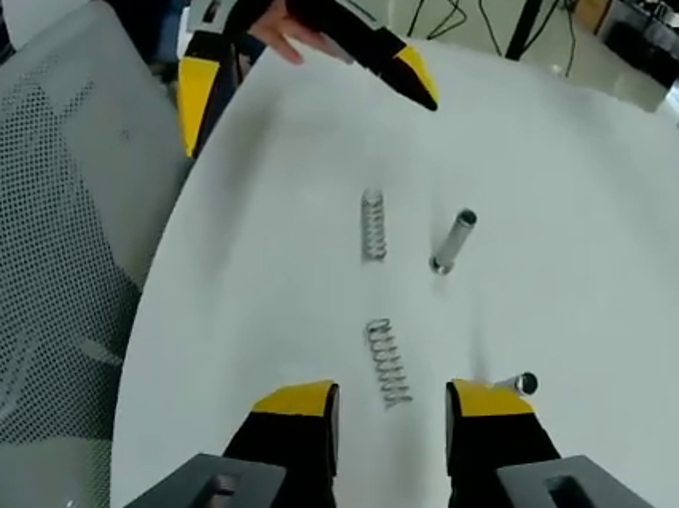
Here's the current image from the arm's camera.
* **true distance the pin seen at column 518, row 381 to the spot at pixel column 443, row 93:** 325 mm
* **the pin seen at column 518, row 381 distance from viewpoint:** 130 mm
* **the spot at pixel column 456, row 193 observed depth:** 261 mm
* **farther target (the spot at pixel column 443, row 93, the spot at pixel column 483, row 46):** the spot at pixel column 483, row 46
